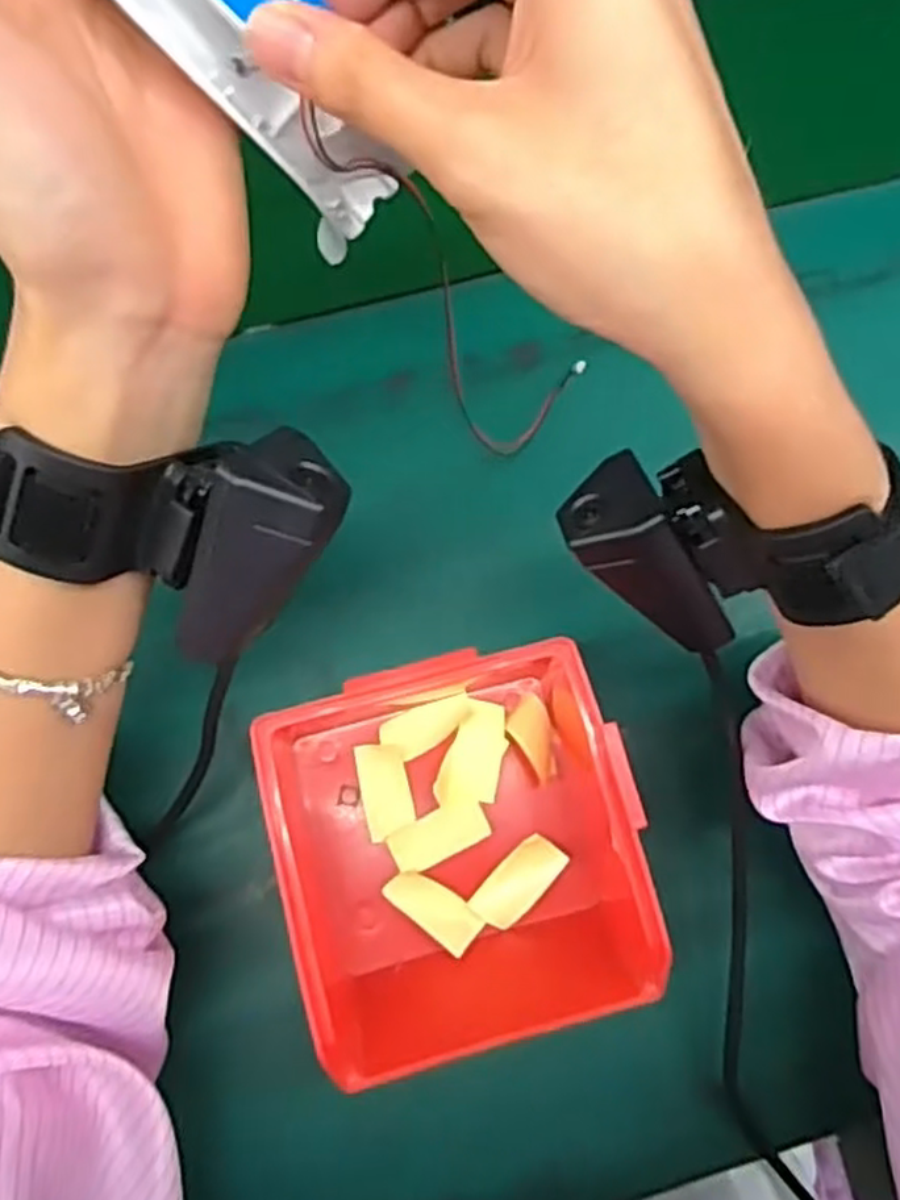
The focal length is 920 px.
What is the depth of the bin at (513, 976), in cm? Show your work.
Endpoints: (413, 662), (514, 1043)
Real size ≈ 14.8 cm
Size in the image = √((514 - 413)² + (1043 - 662)²) = 394 px
Distance = focal length × real size / size in the image = 920 × 14.8 / 394 = 34.6 cm
